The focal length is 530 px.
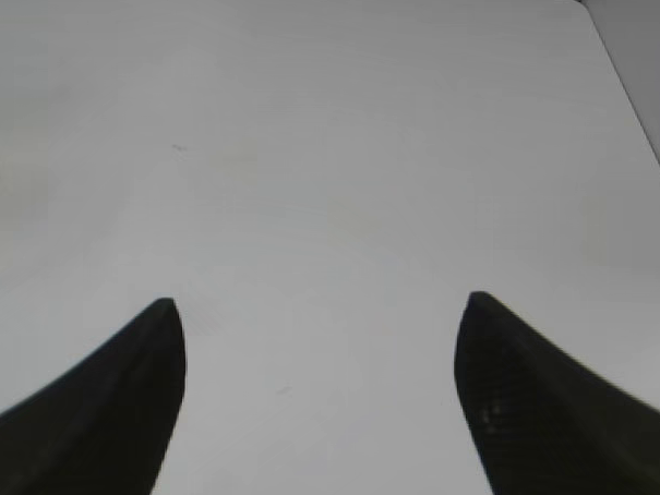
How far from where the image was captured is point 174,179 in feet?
1.381

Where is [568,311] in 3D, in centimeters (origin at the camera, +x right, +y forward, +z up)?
(16.1, 36.5, -4.3)

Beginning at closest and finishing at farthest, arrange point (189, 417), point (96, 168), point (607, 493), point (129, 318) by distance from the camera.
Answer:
point (607, 493) → point (189, 417) → point (129, 318) → point (96, 168)

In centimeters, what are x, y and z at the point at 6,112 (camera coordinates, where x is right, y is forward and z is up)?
(-27.7, 45.8, 11.5)

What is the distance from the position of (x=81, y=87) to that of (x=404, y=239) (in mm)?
322

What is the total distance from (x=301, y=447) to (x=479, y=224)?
0.208 meters

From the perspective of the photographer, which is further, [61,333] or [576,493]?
[61,333]

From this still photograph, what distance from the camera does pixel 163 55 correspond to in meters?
0.513

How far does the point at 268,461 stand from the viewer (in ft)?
0.996

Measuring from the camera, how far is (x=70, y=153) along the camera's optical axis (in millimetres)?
433

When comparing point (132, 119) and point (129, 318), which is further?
point (132, 119)

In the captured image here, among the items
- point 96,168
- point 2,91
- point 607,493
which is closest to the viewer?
point 607,493

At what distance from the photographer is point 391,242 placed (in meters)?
0.393

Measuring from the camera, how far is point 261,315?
355mm

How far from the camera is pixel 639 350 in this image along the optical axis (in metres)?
0.351

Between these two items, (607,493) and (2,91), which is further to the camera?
(2,91)

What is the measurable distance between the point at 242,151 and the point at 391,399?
0.768ft

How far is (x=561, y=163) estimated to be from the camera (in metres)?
0.447

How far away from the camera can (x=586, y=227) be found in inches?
16.08

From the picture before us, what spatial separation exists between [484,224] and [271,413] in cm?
21.0

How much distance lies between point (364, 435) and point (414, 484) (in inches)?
1.43

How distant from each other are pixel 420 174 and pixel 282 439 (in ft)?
0.762

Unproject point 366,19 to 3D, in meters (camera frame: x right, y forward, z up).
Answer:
(0.038, 0.563, 0.243)
